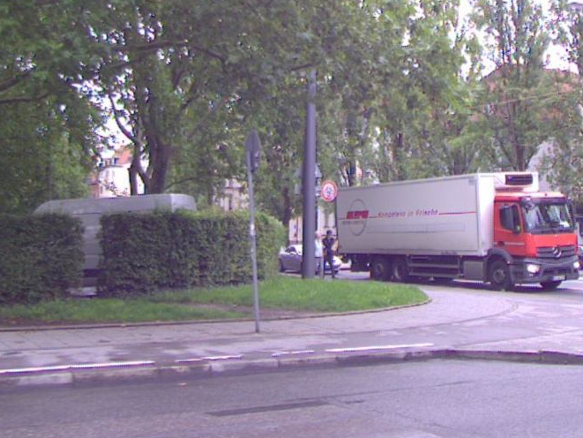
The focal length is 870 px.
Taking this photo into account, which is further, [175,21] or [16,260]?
[16,260]

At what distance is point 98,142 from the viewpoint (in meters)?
48.2

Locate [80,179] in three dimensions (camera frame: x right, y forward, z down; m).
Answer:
(-13.00, 54.31, -2.35)

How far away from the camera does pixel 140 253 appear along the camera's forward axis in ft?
59.7

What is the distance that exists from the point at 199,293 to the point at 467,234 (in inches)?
537

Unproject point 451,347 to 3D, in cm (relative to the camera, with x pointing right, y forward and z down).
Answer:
(218, 1173, 168)

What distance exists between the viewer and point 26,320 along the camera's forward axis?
1296 cm

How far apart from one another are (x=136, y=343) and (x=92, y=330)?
126 cm

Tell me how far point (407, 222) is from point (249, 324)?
61.6 ft

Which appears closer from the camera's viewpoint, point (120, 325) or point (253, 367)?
point (253, 367)

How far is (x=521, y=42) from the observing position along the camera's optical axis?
63.2 m

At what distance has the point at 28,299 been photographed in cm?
1565

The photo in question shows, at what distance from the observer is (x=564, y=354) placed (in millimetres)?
10968

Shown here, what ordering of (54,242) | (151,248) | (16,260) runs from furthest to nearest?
1. (151,248)
2. (54,242)
3. (16,260)

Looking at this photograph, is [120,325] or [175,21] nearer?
[120,325]

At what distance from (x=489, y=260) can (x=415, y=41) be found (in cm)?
1541

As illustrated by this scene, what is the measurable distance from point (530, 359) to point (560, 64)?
53.3 meters

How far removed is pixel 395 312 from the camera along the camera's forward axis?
15.2 meters

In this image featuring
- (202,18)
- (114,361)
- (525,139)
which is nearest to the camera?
(114,361)

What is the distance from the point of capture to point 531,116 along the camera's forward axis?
60.2m

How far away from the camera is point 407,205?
3132 centimetres

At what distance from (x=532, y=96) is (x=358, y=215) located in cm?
2823

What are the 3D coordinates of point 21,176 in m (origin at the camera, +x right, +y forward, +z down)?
(-15.04, 49.21, -2.28)
